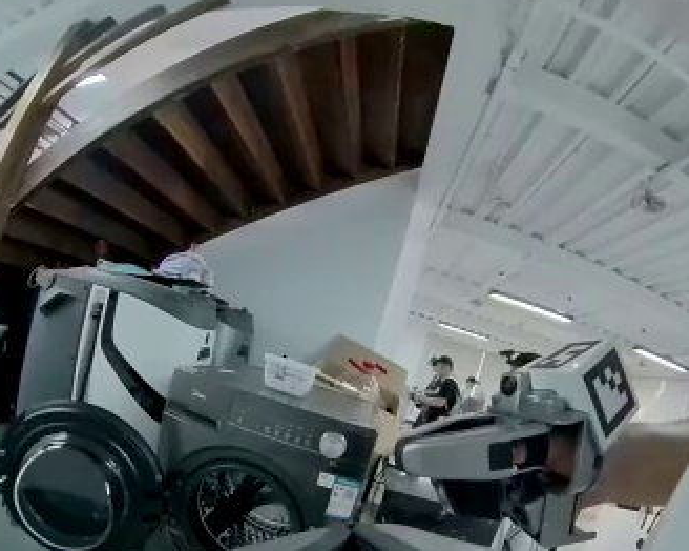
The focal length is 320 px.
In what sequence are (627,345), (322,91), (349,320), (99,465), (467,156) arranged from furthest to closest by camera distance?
(627,345) → (349,320) → (467,156) → (322,91) → (99,465)

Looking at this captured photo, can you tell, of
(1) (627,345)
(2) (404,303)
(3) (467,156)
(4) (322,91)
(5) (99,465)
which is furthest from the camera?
(1) (627,345)

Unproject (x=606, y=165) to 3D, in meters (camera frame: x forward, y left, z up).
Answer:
(1.650, -1.554, 0.754)

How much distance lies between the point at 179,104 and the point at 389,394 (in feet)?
5.753

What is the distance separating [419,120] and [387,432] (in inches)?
70.83

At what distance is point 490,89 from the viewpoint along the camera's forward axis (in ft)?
4.451

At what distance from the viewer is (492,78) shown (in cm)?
129.5

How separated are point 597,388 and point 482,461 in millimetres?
99

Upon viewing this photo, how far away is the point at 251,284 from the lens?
7.247ft

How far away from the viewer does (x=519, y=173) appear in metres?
2.089

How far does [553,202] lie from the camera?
86.13 inches

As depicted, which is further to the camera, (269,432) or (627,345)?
(627,345)

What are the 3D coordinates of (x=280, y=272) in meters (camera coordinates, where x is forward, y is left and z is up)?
(2.225, 0.446, 0.029)

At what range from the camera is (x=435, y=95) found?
1.719m

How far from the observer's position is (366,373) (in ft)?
4.979

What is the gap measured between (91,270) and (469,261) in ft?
11.054

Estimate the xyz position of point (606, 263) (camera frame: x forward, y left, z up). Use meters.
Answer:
(2.515, -2.391, 0.231)

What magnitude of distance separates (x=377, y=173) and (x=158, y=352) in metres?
1.846

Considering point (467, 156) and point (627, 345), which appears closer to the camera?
point (467, 156)

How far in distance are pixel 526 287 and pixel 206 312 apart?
3483mm

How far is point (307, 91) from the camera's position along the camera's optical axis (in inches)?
63.08

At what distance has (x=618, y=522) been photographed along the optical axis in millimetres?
1690
